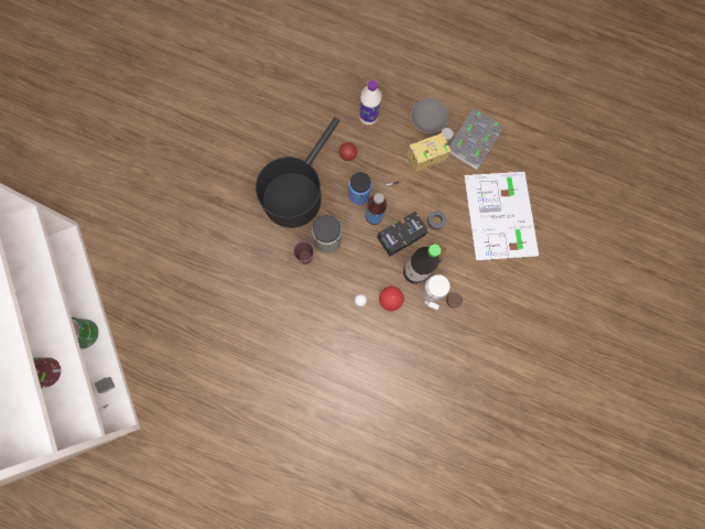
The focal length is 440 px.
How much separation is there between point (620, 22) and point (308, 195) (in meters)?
1.35

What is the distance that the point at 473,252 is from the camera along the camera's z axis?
1.43 meters

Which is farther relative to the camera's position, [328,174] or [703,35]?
[703,35]

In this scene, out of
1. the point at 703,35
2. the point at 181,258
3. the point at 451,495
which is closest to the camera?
the point at 451,495

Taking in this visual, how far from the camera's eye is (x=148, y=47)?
5.082ft

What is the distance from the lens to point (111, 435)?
1130 mm

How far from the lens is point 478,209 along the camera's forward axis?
1.46 meters

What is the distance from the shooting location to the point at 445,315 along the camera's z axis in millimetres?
1387

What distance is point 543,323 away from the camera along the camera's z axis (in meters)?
1.39

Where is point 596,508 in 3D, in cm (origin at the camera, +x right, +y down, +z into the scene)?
(71.9, 71.9, 128.4)

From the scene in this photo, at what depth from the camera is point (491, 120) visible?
4.954 feet

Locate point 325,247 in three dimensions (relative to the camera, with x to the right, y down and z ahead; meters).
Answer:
(-0.082, -0.052, 1.329)

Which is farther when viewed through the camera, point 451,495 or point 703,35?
point 703,35

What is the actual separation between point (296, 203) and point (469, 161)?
0.60 m

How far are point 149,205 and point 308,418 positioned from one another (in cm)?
85.5

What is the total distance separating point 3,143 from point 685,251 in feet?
7.57

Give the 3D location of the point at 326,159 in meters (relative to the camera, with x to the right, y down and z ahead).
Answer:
(-0.088, -0.358, 1.484)

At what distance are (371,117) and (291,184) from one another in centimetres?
35.4

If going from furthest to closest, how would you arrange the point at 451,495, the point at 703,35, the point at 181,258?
1. the point at 703,35
2. the point at 181,258
3. the point at 451,495

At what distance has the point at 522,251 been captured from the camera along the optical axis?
1.44m

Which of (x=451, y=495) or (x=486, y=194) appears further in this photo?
(x=486, y=194)

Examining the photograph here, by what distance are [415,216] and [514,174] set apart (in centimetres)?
40.2

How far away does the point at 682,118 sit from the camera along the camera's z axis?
1561 millimetres
